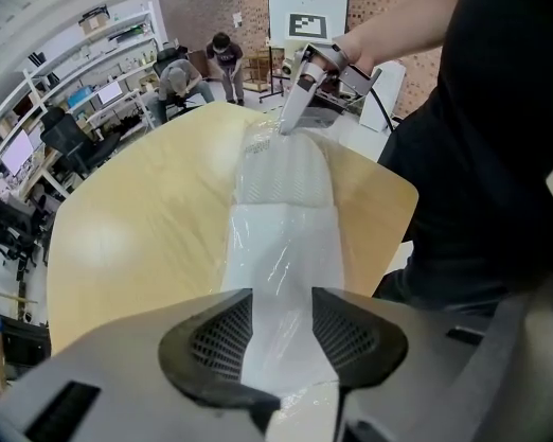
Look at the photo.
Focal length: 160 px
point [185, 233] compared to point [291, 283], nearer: point [291, 283]
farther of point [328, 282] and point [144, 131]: point [144, 131]
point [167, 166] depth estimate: 25.5 cm
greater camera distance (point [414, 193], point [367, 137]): point [367, 137]
